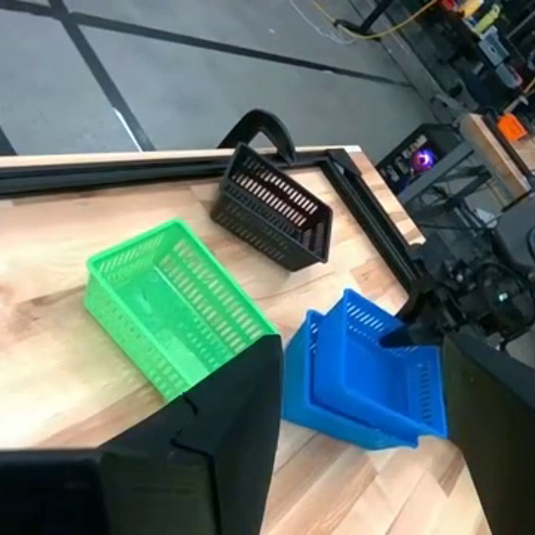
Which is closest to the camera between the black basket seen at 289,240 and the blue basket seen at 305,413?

the blue basket

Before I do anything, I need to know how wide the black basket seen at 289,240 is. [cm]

approx. 15.9 centimeters

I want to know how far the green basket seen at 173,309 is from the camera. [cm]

approx. 46.3 centimeters

